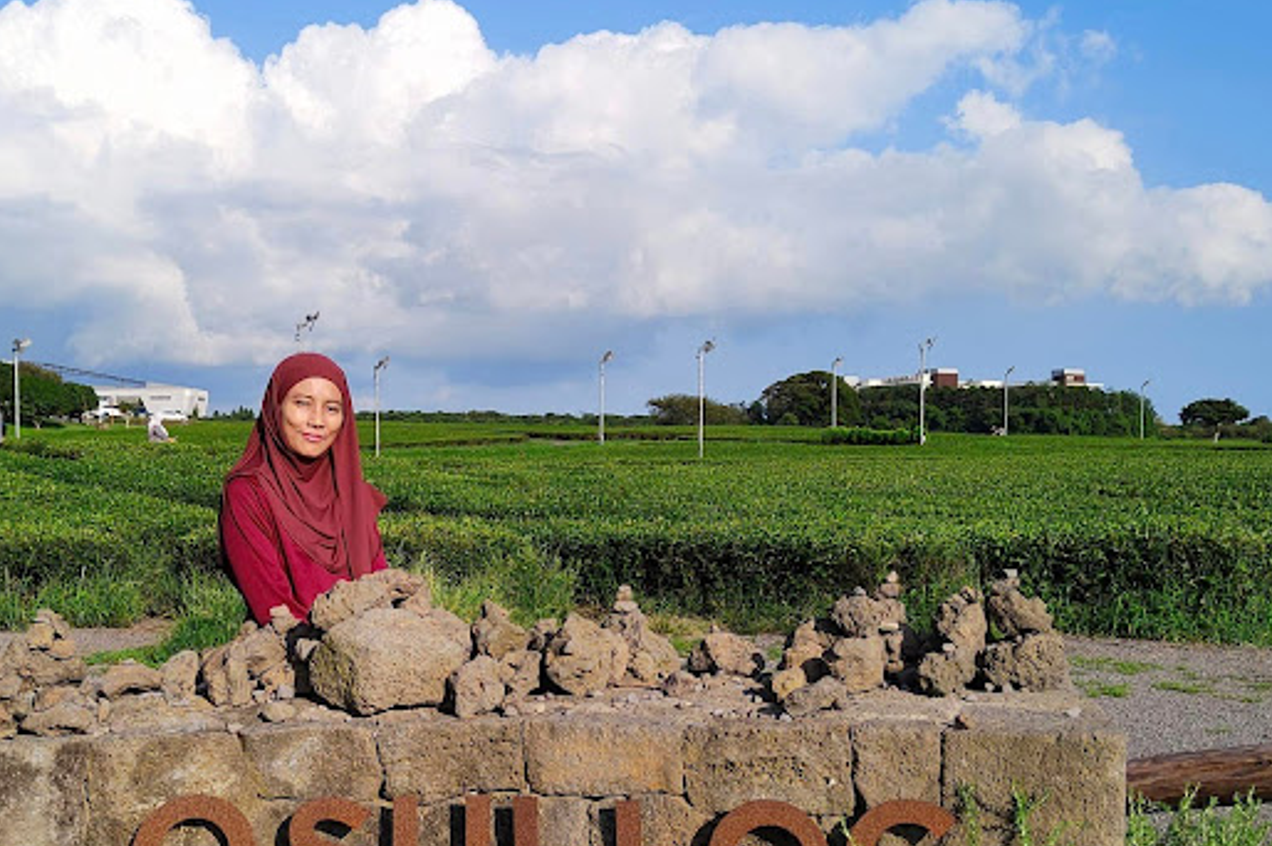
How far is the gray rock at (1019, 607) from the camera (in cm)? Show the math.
Edges: (987, 614), (1051, 614)
Actual size: about 20.4 cm
Size in pixels = 1051 - 987 = 64 px
Focal length: about 1390 px
Distance from the camera = focal length * actual size / size in pixels = 1390 * 20.4 / 64 = 443.1 cm
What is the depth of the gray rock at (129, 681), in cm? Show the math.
Edges: (98, 687), (160, 674)
Actual size: about 18.8 cm
Size in pixels = sqrt((160 - 98)^2 + (687 - 674)^2) = 63 px
Distance from the camera = focal length * actual size / size in pixels = 1390 * 18.8 / 63 = 414.8 cm
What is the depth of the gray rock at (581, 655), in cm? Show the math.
Edges: (544, 655), (629, 654)
Actual size: about 24.7 cm
Size in pixels = sqrt((629 - 544)^2 + (655 - 654)^2) = 85 px
Distance from the camera = focal length * actual size / size in pixels = 1390 * 24.7 / 85 = 403.9 cm
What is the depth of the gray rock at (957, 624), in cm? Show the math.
Edges: (970, 587), (970, 654)
Actual size: about 21.3 cm
Size in pixels = 654 - 587 = 67 px
Distance from the camera = focal length * actual size / size in pixels = 1390 * 21.3 / 67 = 441.9 cm
